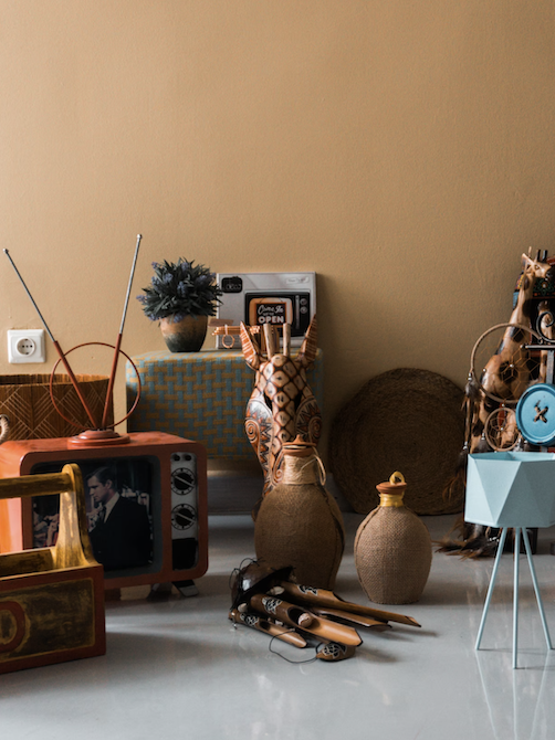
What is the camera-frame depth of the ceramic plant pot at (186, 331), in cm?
223.8
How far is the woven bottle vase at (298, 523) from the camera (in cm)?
164.8
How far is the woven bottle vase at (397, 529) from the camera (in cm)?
158.8
